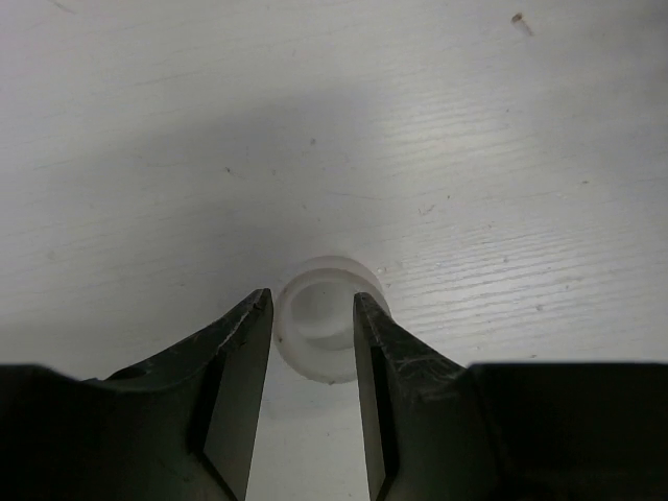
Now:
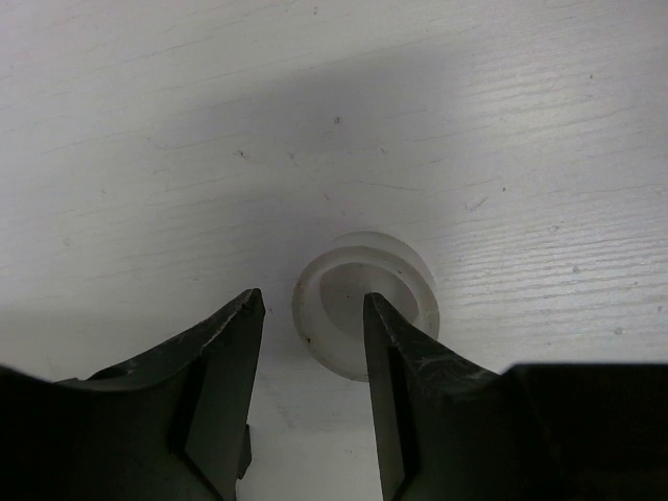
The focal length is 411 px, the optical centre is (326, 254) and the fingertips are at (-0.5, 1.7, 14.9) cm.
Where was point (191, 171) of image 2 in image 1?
[180, 186]
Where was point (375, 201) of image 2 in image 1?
[346, 210]
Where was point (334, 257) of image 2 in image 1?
[311, 262]
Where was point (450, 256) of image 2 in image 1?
[409, 253]
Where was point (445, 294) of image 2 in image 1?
[406, 285]
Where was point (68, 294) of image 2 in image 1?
[51, 306]
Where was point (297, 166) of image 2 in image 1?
[279, 181]
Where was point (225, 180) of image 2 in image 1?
[213, 193]
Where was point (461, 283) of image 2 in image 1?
[418, 275]
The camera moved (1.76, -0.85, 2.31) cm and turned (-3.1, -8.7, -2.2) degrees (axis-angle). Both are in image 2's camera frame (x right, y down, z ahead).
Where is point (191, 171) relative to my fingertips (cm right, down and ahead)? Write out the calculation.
In image 1: (180, 186)
Lens distortion: small
With the camera's turn undone = (180, 186) rotated by (3.1, 8.7, 2.2) degrees = (249, 162)
Shift in x = 249 - 191 = 58 px
Pixels from centre = 249 - 326 = -77 px
Depth = (focal length * move right - pixels from centre * move ahead) / shift = (411 * 1.76 - (-77) * 2.31) / 58 = (723.36 - (-177.87)) / 58 = 901.23 / 58 = 15.5 cm
Right of the camera = (x - centre x) * depth / focal length = (191 - 326) * 15.5 / 411 = -5.1 cm
Down from the camera = (y - centre y) * depth / focal length = (171 - 254) * 15.5 / 411 = -3.1 cm
From the fingertips = (right, down, depth) - fingertips = (-5.1, -3.1, 15.5) - (-0.5, 1.7, 14.9) = (-4.6, -4.8, 0.6) cm
Between the fingers? no
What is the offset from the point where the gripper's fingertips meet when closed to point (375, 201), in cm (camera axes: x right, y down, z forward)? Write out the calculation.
In image 1: (346, 210)
Lens distortion: small
With the camera's turn undone = (346, 210) rotated by (3.1, 8.7, 2.2) degrees = (412, 188)
Shift in x = 412 - 375 = 37 px
Pixels from centre = 412 - 326 = 86 px
Depth = (focal length * move right - pixels from centre * move ahead) / shift = (411 * 1.76 - 86 * 2.31) / 37 = (723.36 - 198.66) / 37 = 524.7 / 37 = 14.2 cm
Right of the camera = (x - centre x) * depth / focal length = (375 - 326) * 14.2 / 411 = 1.7 cm
Down from the camera = (y - centre y) * depth / focal length = (201 - 254) * 14.2 / 411 = -1.8 cm
From the fingertips = (right, down, depth) - fingertips = (1.7, -1.8, 14.2) - (-0.5, 1.7, 14.9) = (2.2, -3.5, -0.7) cm
Between the fingers? no
